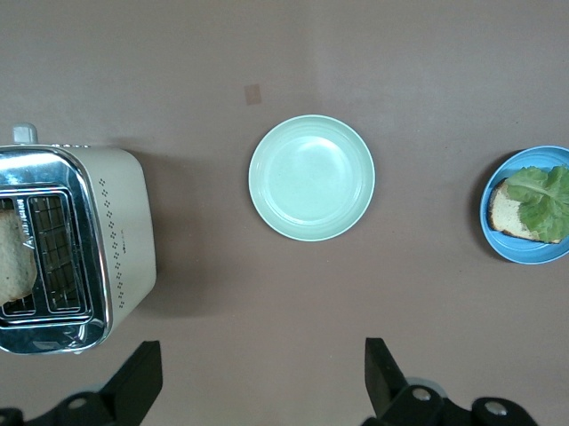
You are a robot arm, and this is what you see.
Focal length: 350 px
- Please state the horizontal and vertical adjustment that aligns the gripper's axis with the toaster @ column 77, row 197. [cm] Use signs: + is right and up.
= (-22.2, 6.5)
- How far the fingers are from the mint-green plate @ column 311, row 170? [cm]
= 41.8
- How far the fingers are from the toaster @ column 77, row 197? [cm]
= 32.0
